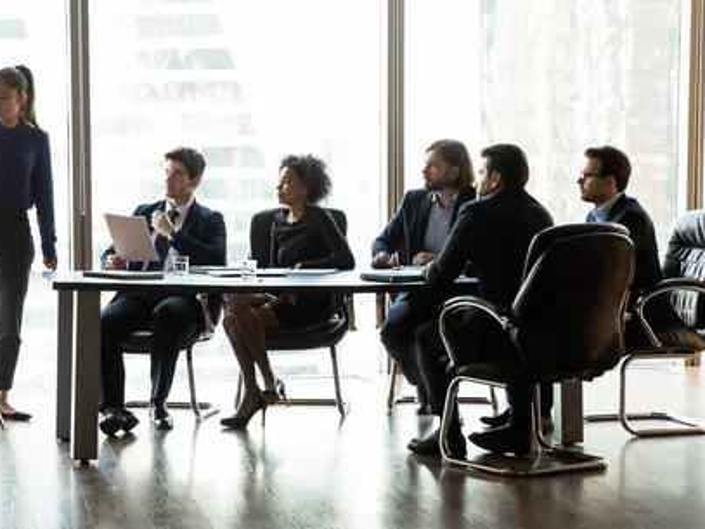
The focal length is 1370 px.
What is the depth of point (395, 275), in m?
5.324
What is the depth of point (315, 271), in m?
5.805
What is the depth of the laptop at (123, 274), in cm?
547.5
